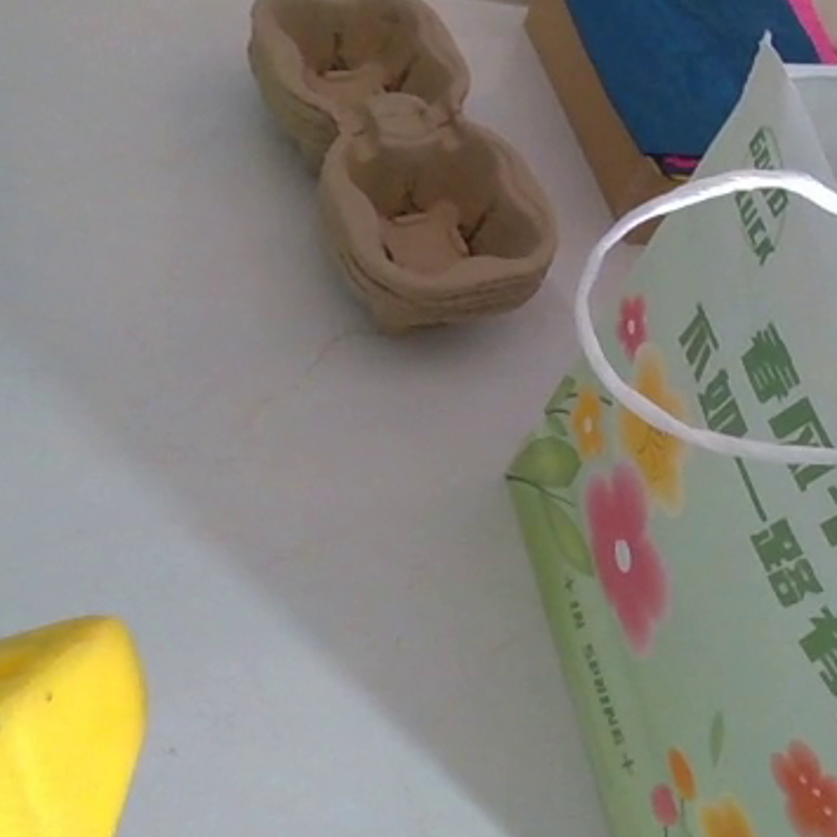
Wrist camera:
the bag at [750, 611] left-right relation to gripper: Right
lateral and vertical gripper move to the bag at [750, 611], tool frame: Right by 6.1 cm, then down by 11.4 cm
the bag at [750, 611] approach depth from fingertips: 12.9 cm
